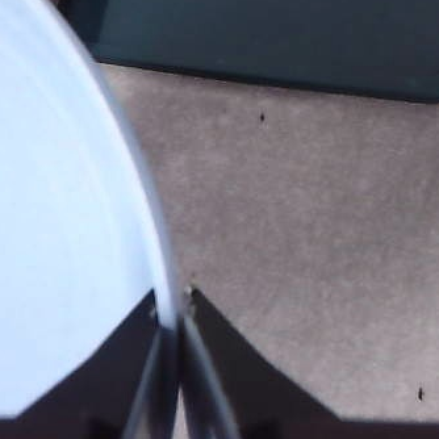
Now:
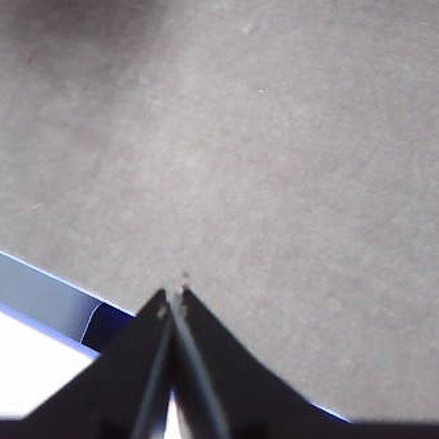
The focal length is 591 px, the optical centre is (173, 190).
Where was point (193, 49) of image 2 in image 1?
hidden
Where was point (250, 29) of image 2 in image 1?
hidden
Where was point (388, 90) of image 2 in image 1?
[284, 220]
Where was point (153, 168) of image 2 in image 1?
hidden
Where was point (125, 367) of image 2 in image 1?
on the gripper
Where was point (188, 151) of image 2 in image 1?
hidden
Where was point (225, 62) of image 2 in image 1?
hidden
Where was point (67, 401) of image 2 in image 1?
on the gripper
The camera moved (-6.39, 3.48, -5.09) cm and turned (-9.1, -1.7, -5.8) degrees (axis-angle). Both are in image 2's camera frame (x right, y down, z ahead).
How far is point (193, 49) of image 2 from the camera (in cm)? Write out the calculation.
In image 1: hidden, so can't triangulate
Depth by eye ≈ 42.3 cm
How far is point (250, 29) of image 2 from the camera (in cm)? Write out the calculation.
In image 1: hidden, so can't triangulate
Depth by eye ≈ 41.2 cm
